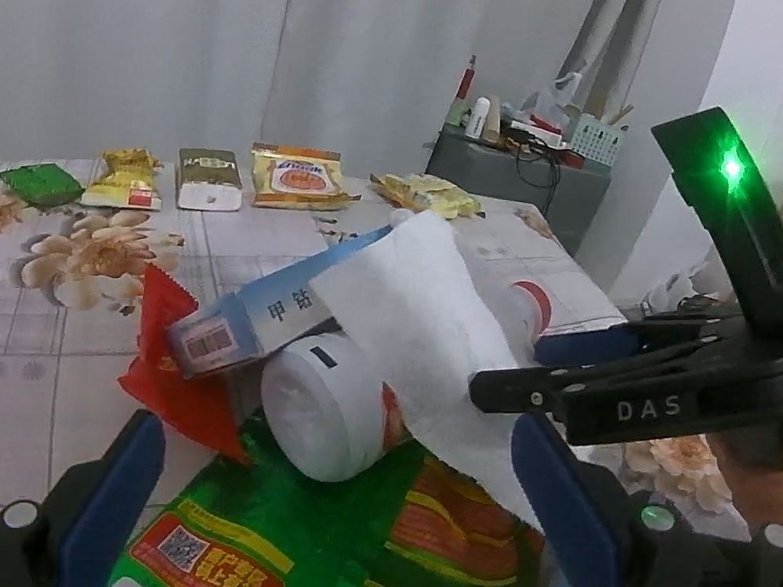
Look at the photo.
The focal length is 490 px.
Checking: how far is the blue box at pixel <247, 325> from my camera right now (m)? 0.205 m
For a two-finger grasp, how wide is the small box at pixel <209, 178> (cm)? 5.6 cm
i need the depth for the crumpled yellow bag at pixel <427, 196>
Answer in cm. 48.0 cm
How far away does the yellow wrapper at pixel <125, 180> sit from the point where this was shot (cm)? 38.0 cm
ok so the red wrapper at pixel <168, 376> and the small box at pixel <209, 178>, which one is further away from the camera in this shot the small box
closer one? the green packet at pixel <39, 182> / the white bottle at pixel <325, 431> the white bottle
